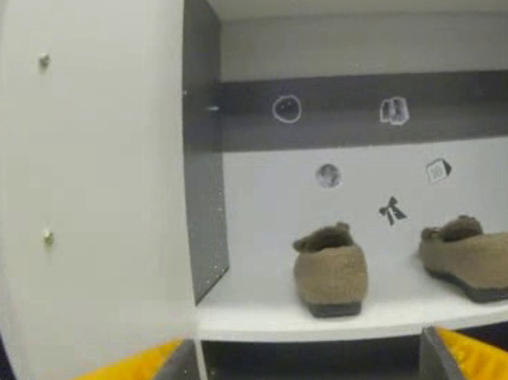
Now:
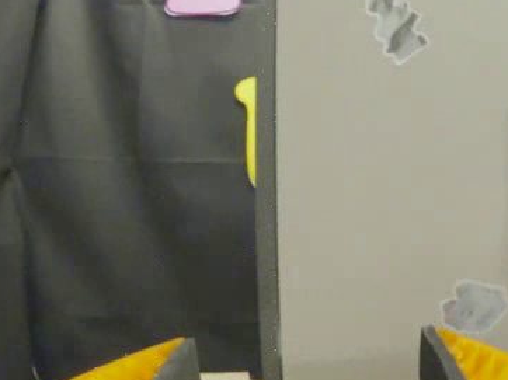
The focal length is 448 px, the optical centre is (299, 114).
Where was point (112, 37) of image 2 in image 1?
hidden
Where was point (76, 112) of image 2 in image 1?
hidden
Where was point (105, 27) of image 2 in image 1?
hidden
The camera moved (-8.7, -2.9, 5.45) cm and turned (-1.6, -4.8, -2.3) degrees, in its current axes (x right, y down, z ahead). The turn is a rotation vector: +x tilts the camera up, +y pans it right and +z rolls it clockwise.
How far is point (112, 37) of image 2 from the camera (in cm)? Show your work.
Same point in image 1: hidden, so can't triangulate
Depth by eye ≈ 103.0 cm
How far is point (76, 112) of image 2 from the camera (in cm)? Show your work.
Same point in image 1: hidden, so can't triangulate
Depth by eye ≈ 97.4 cm
